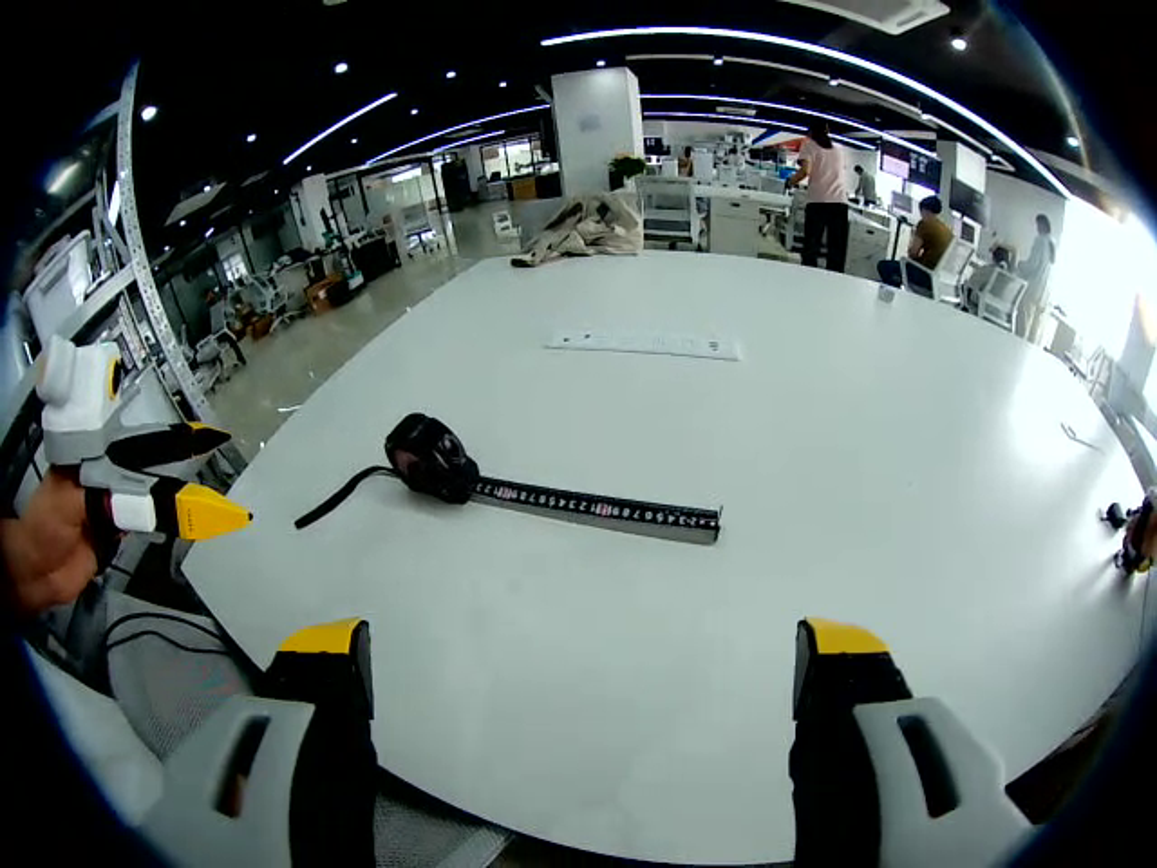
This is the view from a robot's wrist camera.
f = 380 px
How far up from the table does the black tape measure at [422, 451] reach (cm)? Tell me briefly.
I'd say 8.3 centimetres.

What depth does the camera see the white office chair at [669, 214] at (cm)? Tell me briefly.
255.4 centimetres or so.

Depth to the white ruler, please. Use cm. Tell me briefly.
Around 55.7 centimetres.

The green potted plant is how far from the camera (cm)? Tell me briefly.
296.6 centimetres from the camera.

